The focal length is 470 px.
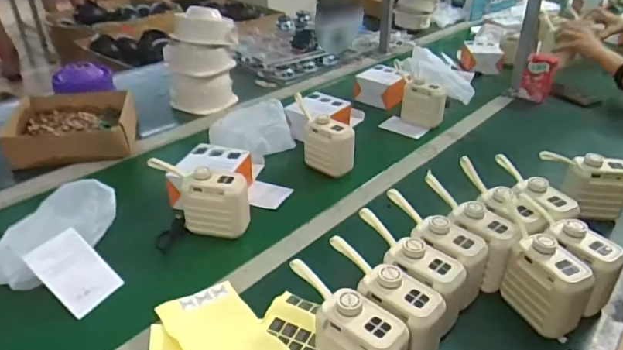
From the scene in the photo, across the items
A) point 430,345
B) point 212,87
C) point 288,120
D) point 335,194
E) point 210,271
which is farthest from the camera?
point 212,87

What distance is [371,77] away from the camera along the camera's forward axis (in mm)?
1136

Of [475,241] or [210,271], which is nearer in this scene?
[475,241]

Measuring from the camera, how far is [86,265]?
61.8 centimetres

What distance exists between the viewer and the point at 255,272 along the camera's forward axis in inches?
25.37

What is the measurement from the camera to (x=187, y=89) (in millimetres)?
1097

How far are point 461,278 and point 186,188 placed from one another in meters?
0.394

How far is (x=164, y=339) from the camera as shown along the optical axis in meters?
0.519

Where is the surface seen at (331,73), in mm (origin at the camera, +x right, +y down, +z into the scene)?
(59, -290, 1351)

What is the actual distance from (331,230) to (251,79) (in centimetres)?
71.5

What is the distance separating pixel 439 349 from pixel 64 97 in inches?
35.66

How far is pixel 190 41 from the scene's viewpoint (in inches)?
41.07

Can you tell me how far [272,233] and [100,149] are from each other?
1.239ft

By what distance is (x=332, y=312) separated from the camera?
1.493 feet

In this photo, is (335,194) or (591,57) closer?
(335,194)

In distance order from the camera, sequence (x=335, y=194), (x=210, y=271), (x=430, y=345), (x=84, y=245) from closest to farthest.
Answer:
1. (x=430, y=345)
2. (x=84, y=245)
3. (x=210, y=271)
4. (x=335, y=194)

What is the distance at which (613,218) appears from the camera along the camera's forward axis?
705 millimetres

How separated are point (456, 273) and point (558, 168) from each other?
390mm

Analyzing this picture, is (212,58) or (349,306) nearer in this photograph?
(349,306)

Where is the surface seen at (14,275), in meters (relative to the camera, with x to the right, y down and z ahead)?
(-0.355, 0.120, 0.582)

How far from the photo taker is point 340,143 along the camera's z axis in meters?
0.826

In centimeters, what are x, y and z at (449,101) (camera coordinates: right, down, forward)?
(34.9, -18.5, 116.8)

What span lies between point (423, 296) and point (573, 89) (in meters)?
1.044
